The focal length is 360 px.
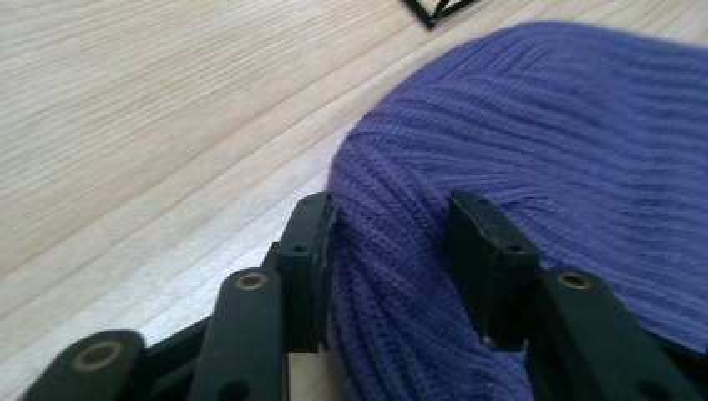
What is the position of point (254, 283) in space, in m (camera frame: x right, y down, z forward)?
(-0.019, 0.016, 0.070)

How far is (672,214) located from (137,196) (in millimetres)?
181

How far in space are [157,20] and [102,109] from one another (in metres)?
0.04

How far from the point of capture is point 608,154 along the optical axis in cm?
13.2

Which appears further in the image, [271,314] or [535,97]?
[535,97]

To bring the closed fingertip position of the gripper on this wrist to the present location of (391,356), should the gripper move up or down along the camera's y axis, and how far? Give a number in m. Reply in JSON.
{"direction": "down", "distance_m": 0.032}

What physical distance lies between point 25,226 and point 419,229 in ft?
0.40

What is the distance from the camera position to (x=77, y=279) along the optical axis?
11.1cm

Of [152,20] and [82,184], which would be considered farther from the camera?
[152,20]

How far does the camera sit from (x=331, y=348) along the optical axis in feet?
0.31

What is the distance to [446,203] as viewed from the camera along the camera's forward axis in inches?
3.98

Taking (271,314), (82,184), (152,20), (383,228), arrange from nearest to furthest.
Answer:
(271,314), (383,228), (82,184), (152,20)

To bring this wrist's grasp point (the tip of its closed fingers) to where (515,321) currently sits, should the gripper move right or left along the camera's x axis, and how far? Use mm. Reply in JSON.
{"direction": "right", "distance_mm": 23}

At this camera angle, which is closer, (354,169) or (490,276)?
(490,276)

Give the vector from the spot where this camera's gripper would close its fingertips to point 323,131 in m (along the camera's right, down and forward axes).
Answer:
(-0.021, -0.033, 0.022)

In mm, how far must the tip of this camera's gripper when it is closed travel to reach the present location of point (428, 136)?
32

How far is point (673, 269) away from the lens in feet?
0.37

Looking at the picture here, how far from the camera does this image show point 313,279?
2.86 inches

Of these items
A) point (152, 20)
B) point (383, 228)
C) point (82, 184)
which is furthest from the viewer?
point (152, 20)

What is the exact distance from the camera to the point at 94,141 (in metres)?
0.12

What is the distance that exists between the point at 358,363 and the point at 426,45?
0.13 m

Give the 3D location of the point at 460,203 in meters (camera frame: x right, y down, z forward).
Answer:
(0.027, 0.001, 0.092)

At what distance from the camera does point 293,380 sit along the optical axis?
10.9 centimetres

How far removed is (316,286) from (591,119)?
0.12 metres

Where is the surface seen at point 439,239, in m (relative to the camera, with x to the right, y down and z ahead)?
(0.024, 0.011, 0.100)

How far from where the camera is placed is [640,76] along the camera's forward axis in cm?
14.9
